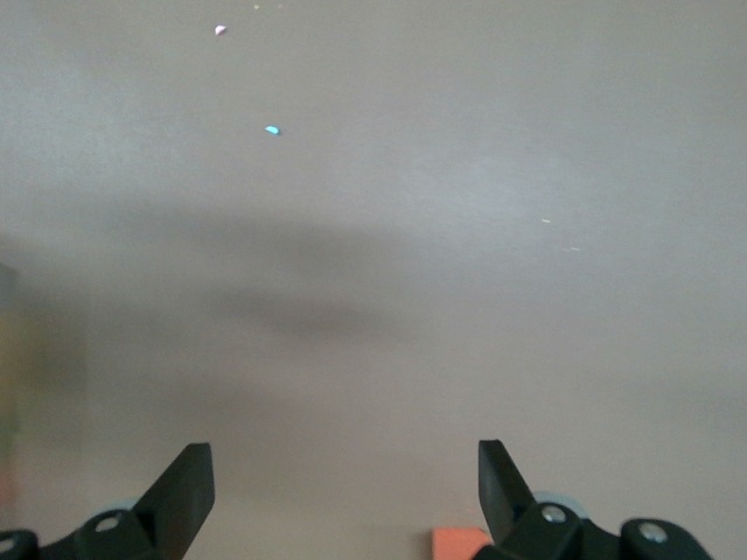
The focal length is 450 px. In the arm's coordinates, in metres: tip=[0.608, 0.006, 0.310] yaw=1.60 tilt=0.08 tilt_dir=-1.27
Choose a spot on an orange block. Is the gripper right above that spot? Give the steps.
Orange block: pixel (455, 543)
Going straight down, the gripper lands at: (385, 298)
Gap right in the image: about 0.075 m
Gap up in the image: about -0.268 m
Image right, in the arm's axes = (cos(yaw), sin(yaw)) = (cos(1.60), sin(1.60)) = (-0.029, 1.000)
Image up, in the arm's axes = (-sin(yaw), cos(yaw)) = (-1.000, -0.029)
Move = gap right * image right + gap up * image up = 0.075 * (-0.029, 1.000) + (-0.268) * (-1.000, -0.029) = (0.266, 0.083) m
Target = tip + move = (0.608, 0.006) + (0.266, 0.083) = (0.874, 0.089) m
Distance to move = sqrt(0.266^2 + 0.083^2) = 0.279 m
Lined up (within 0.02 m)? 0.279 >= 0.02, so no
